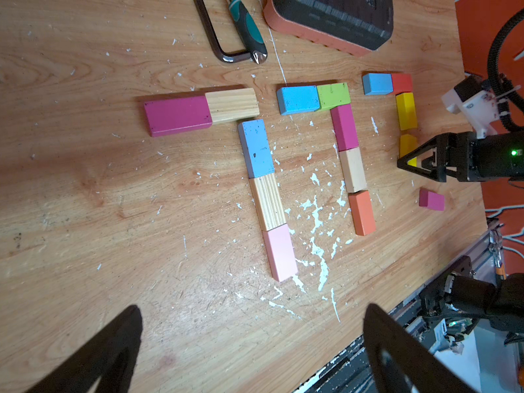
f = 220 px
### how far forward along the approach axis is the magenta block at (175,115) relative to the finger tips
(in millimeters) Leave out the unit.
159

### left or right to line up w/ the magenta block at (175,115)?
left

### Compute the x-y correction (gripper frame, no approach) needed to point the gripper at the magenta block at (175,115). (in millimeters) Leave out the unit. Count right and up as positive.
[-74, 52]

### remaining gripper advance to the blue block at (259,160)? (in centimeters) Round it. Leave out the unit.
18

